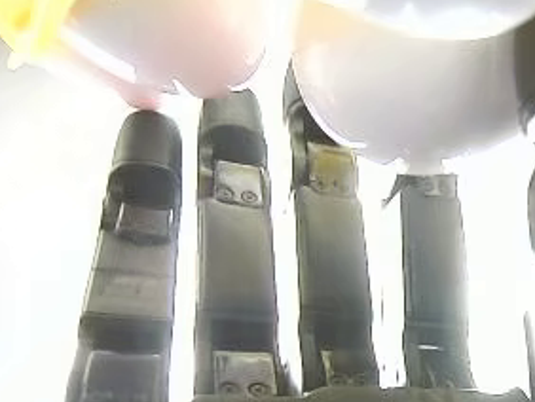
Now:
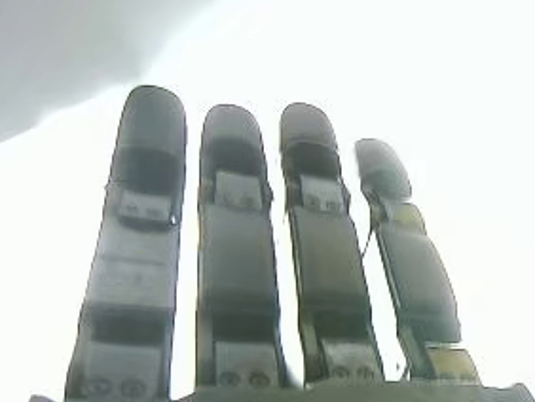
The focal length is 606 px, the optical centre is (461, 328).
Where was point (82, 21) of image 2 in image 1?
[9, 283]
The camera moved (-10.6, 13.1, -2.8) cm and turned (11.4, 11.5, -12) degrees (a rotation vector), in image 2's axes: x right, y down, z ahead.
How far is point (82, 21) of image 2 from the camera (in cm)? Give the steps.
Match in image 1: (9, 283)
Lens distortion: too large to triangulate
Depth ~ 29.2 cm
